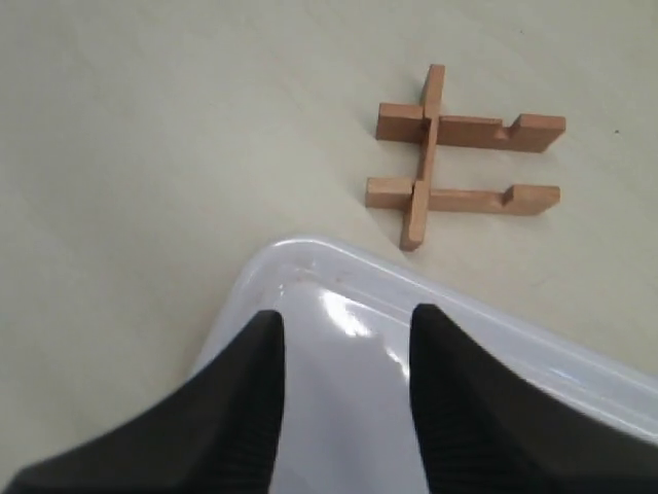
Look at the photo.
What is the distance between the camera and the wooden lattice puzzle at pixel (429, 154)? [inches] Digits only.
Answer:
8.1
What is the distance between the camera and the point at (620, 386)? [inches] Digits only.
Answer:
7.8
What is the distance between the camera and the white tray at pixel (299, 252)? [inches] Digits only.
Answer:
8.3
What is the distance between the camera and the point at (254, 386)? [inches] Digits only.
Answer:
3.4
